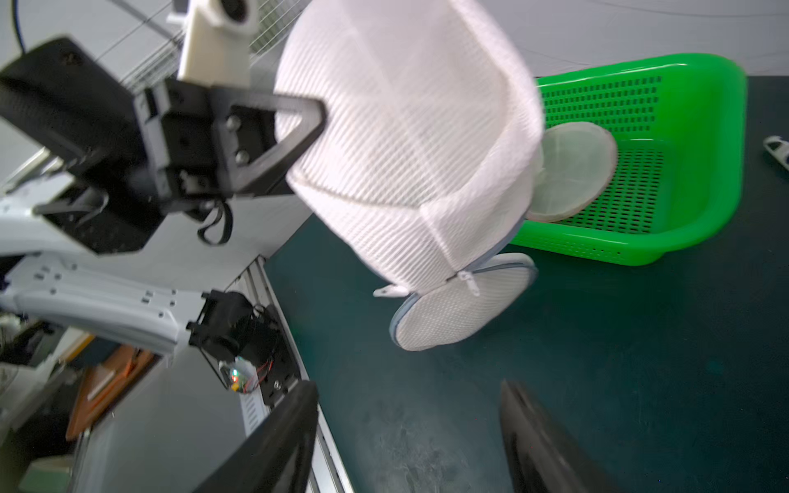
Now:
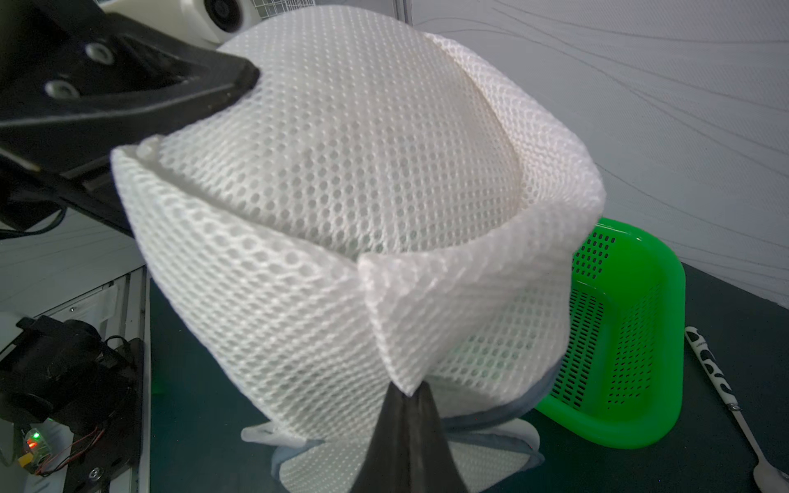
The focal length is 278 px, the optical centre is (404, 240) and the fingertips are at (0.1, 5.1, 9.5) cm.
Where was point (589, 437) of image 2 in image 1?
[658, 249]
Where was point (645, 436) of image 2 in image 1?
[709, 226]
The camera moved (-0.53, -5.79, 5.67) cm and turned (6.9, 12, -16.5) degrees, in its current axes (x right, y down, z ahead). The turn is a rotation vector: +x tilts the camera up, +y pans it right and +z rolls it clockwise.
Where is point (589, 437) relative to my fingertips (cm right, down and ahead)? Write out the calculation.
Same point in image 1: (658, 249)
Lens distortion: small, but non-square pixels can throw off triangulation
Estimated depth ≈ 22.9 cm
Right of the camera ≈ 15.2 cm
Down from the camera ≈ 15.3 cm
Offset = (right, down, depth) − fingertips = (15.2, 15.3, 22.9) − (0.1, 5.1, 9.5) = (15.1, 10.2, 13.4) cm
Would the fingertips close on that exact spot? no
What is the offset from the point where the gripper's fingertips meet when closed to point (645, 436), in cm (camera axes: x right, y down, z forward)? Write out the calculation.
Same point in image 1: (709, 226)
Lens distortion: small, but non-square pixels can throw off triangulation
Estimated depth ≈ 21.9 cm
Right of the camera ≈ 19.0 cm
Down from the camera ≈ 14.6 cm
Offset = (right, down, depth) − fingertips = (19.0, 14.6, 21.9) − (0.1, 5.1, 9.5) = (18.9, 9.5, 12.4) cm
Would the fingertips close on that exact spot? no
